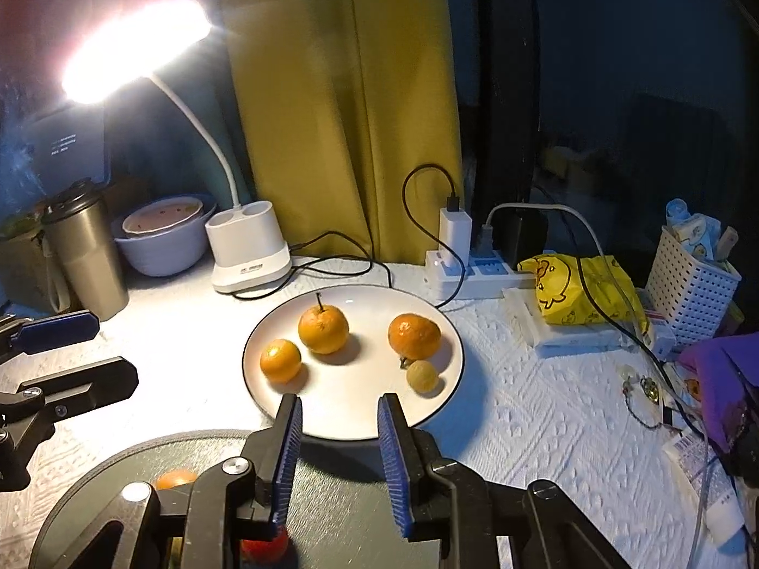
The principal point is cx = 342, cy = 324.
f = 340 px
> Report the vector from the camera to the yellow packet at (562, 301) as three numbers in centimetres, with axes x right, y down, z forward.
(20.5, -1.3, 25.8)
